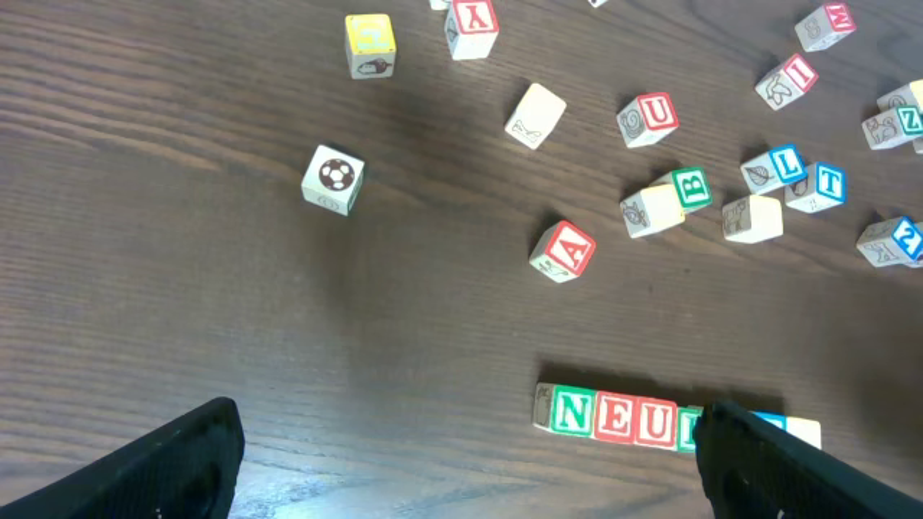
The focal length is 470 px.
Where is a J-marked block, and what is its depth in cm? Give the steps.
Location: (332, 182)
Edges: (322, 206), (343, 153)
Size in the image = sqrt((343 - 322)**2 + (206 - 153)**2) = 57 px
Physical size ~ 3.7 cm
Depth = focal length * physical size / size in the image = 470 * 3.7 / 57 = 30.5 cm
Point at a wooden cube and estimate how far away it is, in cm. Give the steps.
Location: (369, 33)
Edges: (346, 47), (395, 45)
Size in the image = sqrt((395 - 346)**2 + (47 - 45)**2) = 49 px
Physical size ~ 3.3 cm
Depth = focal length * physical size / size in the image = 470 * 3.3 / 49 = 31.7 cm
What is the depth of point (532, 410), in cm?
32.1
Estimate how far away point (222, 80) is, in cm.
31.7
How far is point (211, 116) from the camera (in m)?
0.310
